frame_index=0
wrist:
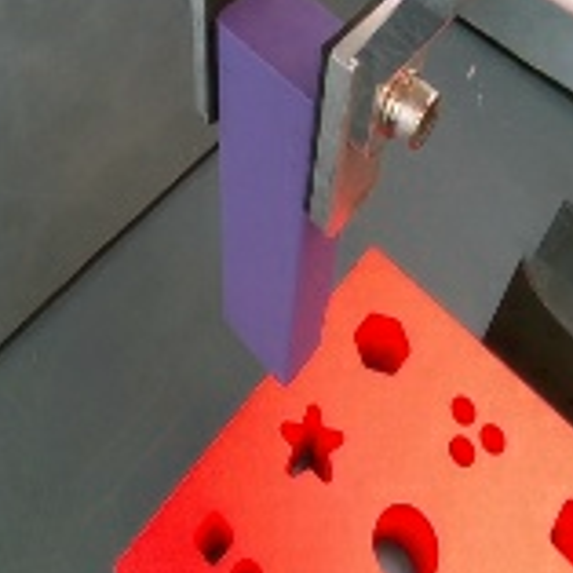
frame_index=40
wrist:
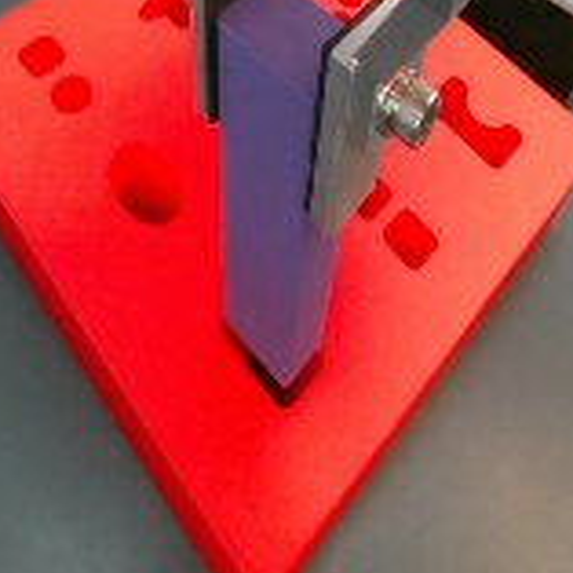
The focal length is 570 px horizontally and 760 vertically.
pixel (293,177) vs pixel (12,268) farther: pixel (12,268)
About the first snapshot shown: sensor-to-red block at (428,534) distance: 33.0 centimeters
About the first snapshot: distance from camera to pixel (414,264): 46.1 centimeters
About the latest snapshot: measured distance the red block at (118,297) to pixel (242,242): 6.2 centimeters
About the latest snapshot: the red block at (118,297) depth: 21.0 centimeters
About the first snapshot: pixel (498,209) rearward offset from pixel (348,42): 37.3 centimeters
